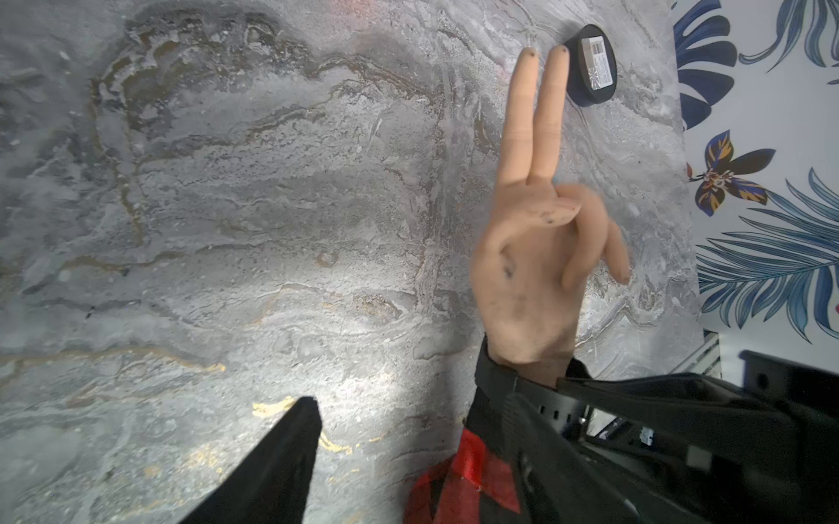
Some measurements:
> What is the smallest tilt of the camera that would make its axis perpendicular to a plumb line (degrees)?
59
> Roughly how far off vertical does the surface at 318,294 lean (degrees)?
90
